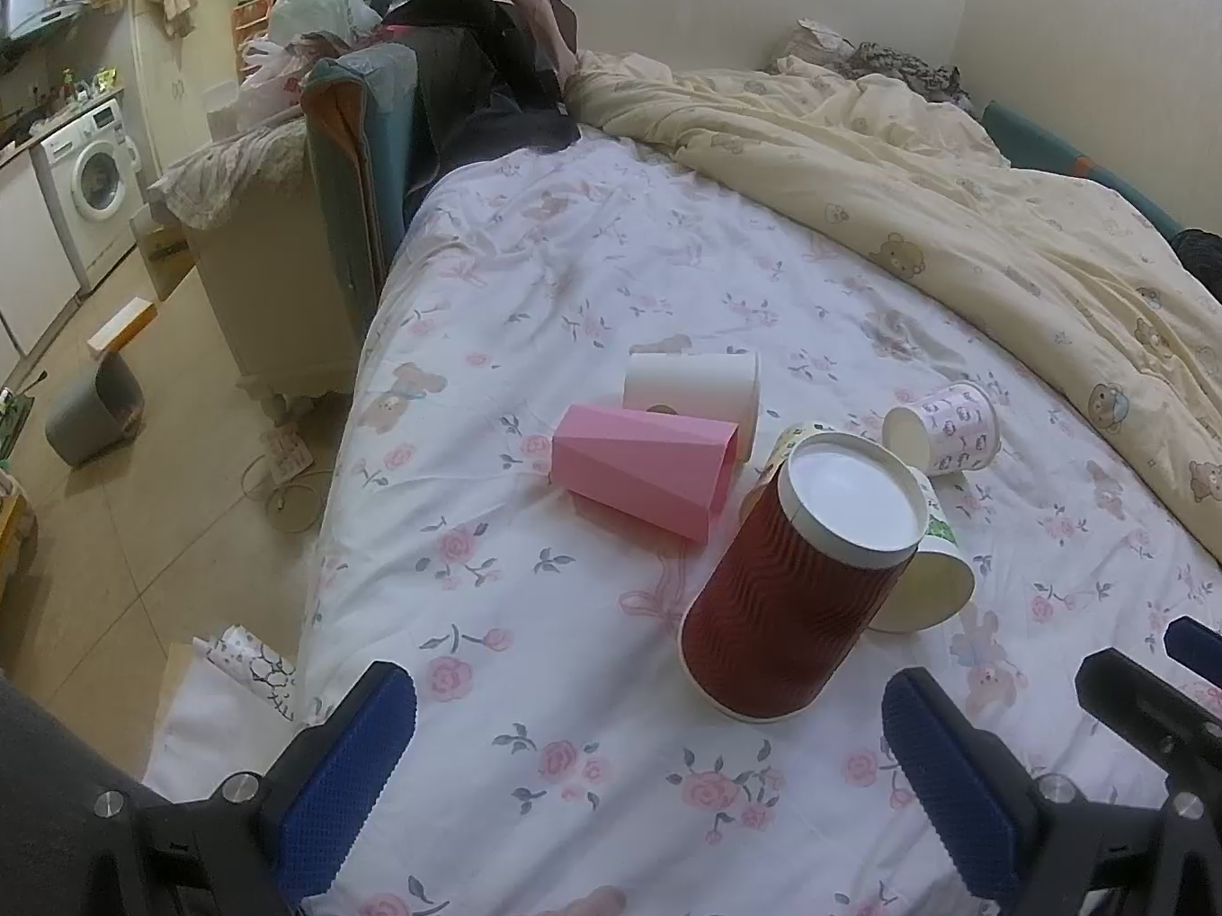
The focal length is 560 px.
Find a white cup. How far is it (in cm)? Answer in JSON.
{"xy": [690, 388], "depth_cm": 32.4}
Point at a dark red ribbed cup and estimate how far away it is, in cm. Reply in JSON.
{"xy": [787, 600], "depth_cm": 20.0}
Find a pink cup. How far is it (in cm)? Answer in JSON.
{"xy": [644, 478], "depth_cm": 28.8}
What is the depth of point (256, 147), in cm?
48.6
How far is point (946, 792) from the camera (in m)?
0.078
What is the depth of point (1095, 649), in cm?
29.0
